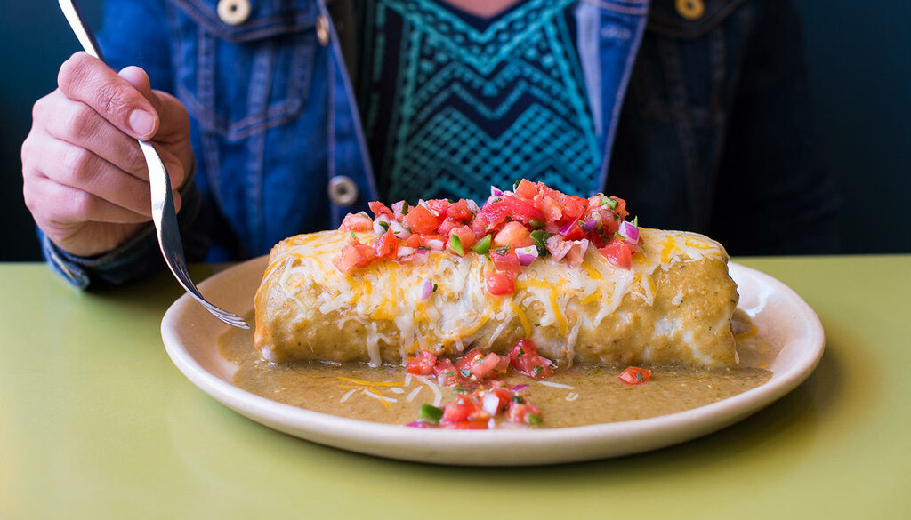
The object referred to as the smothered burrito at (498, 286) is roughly 225 mm long.
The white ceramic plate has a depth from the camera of 429 mm.
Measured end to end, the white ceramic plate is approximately 250 mm.
